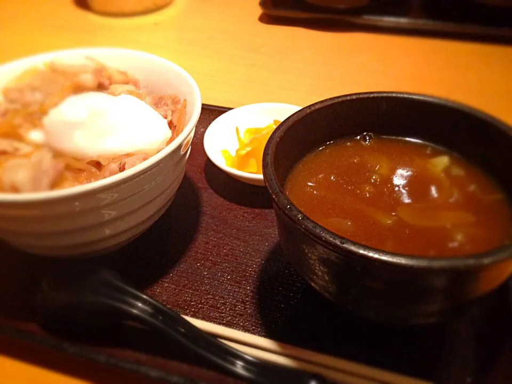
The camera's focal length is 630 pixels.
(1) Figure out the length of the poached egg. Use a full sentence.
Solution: The estimated length of the poached egg is 7.8 cm.
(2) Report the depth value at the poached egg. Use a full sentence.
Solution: The camera sees the poached egg at a depth of 35.1 cm.
